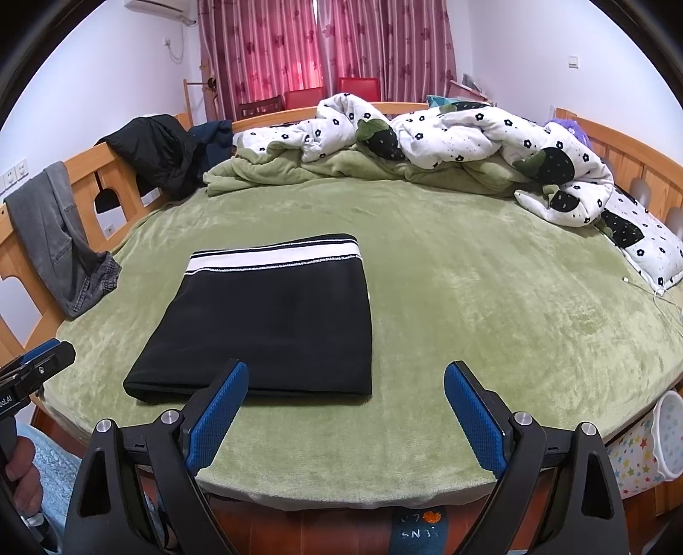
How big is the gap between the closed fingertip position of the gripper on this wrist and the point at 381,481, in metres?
0.168

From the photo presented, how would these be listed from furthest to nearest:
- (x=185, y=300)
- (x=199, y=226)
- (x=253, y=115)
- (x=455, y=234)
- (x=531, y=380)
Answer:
(x=253, y=115) → (x=199, y=226) → (x=455, y=234) → (x=185, y=300) → (x=531, y=380)

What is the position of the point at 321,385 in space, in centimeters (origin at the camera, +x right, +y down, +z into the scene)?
(-2.6, 9.7, 25.8)

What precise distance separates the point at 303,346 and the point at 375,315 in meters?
0.121

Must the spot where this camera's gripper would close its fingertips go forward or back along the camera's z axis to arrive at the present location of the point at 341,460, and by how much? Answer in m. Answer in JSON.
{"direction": "forward", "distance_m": 0.092}

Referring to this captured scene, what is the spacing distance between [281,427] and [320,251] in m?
0.248

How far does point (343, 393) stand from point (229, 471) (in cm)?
15.6

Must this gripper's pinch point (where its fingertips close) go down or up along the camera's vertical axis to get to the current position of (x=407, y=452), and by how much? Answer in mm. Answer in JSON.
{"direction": "down", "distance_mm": 125}

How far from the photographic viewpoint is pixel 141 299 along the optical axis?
43.4 cm

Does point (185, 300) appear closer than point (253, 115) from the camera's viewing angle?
Yes

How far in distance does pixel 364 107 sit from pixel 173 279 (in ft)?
2.554

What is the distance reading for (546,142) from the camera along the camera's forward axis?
50.0 centimetres

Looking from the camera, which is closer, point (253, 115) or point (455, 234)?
point (455, 234)

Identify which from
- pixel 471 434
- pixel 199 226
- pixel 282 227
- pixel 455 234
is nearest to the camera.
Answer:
pixel 471 434

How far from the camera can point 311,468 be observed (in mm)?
216

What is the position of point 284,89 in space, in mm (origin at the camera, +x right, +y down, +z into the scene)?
(-562, -1819, 1826)

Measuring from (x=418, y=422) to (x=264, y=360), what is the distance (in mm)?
179

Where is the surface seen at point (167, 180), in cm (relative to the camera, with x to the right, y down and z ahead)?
(-70.3, -43.2, 78.8)

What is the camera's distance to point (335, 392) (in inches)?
10.14

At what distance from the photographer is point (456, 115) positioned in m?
0.615

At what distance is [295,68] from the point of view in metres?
1.701

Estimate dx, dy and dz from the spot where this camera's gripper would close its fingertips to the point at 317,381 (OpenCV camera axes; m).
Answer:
(-0.032, 0.057, 0.130)

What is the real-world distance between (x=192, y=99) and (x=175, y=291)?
2403mm

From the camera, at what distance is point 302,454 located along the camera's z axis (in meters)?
0.227

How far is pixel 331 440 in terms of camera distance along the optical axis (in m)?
0.238

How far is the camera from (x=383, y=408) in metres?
0.261
